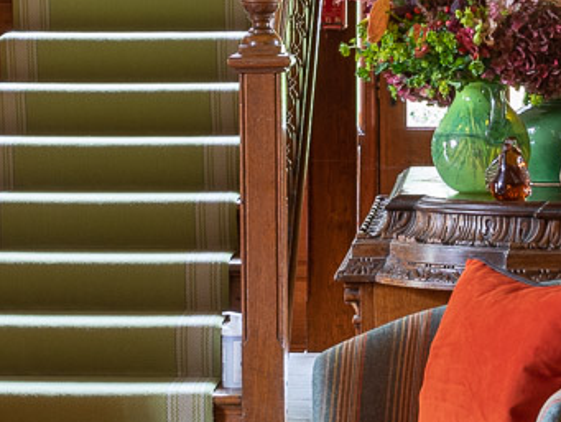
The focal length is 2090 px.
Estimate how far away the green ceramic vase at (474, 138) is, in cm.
450.8
